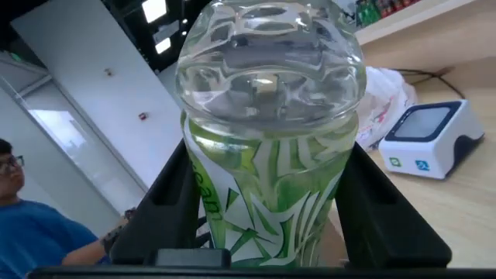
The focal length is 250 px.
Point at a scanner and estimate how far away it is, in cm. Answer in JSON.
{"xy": [430, 139], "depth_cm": 34.8}
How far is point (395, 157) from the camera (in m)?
0.399
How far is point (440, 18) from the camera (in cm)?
58.7
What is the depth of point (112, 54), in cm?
327.2
